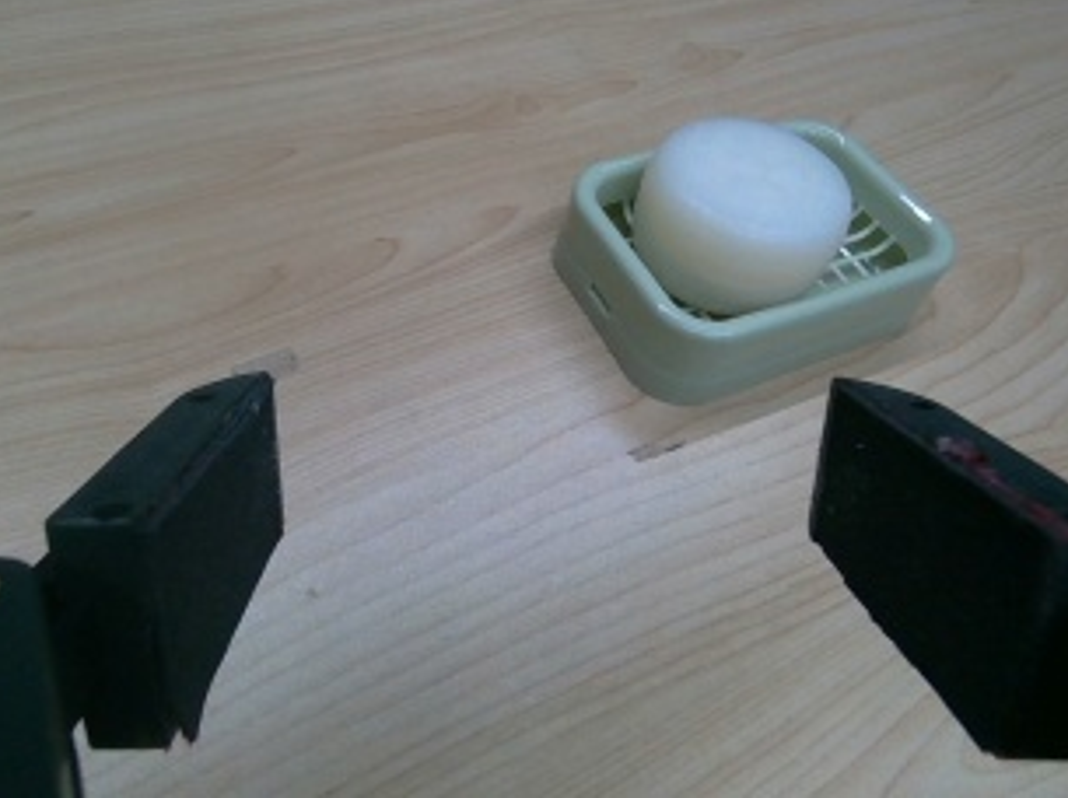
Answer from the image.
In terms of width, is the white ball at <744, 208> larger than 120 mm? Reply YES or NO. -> NO
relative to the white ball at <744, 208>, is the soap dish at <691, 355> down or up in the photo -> down
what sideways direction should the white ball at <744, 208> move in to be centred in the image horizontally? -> left
